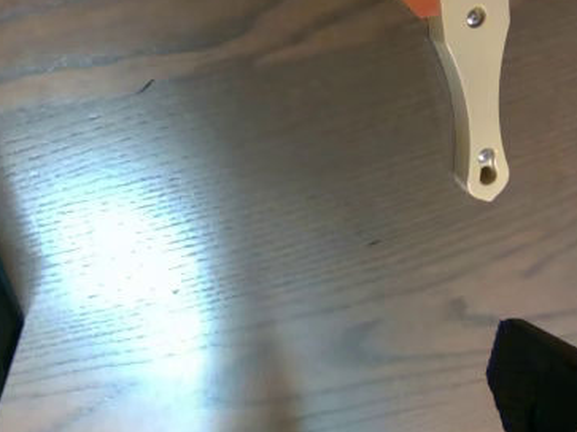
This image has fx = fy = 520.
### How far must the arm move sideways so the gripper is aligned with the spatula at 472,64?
Just about 11.3 centimeters to the right.

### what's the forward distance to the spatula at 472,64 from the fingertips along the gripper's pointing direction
Still 18.1 centimeters.

